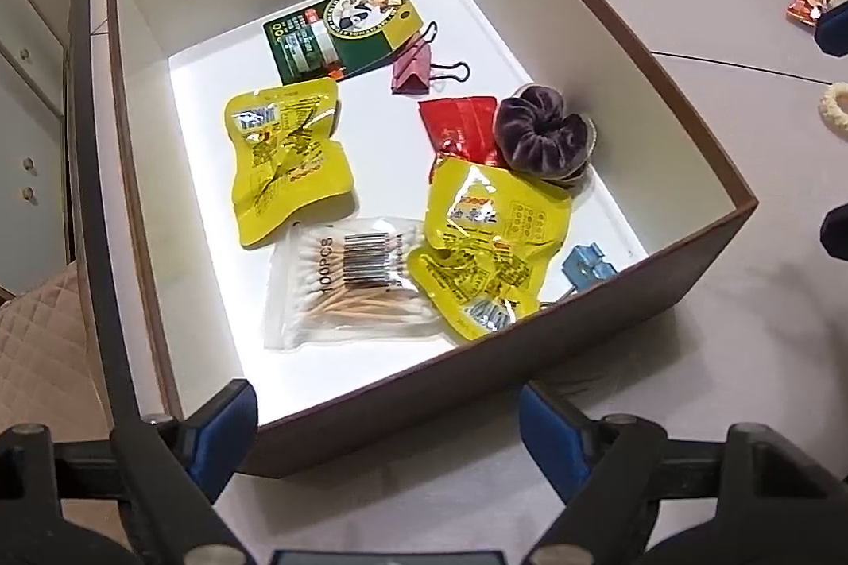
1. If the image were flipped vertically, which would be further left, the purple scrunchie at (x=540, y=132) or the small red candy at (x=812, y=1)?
the purple scrunchie
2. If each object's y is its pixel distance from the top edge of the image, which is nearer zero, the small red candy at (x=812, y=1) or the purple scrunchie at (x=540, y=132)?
the small red candy
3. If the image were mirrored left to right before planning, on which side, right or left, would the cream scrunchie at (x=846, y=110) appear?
left
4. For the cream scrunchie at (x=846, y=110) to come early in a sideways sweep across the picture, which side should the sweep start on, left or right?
right
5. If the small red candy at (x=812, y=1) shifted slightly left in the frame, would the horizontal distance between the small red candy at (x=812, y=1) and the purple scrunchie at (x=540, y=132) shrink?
yes
